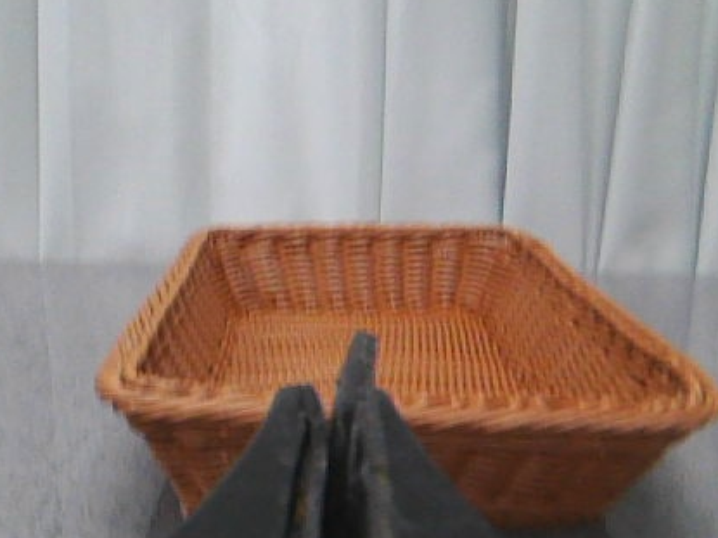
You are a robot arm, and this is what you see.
1. If I'm looking through this camera, how far away is the spot at pixel 282,28, in meters?
About 0.754m.
2. How far is the spot at pixel 556,180 from me, looking through this camera, in meters?
About 0.793m.
3. How far apart, point to point, are the spot at pixel 665,204 and the spot at pixel 282,28, in meters?
About 0.396m.
4. So how much further back is the spot at pixel 315,80 than the spot at pixel 270,343, then, in meters?
About 0.215m.
5. Looking at this photo, what's the depth of the spot at pixel 665,204, in meters?
About 0.818m.
6. From this vantage point, how far off is the spot at pixel 433,121, in meters?
About 0.774m.
7. please estimate depth for the spot at pixel 615,357
Answer in meters.
About 0.406m.
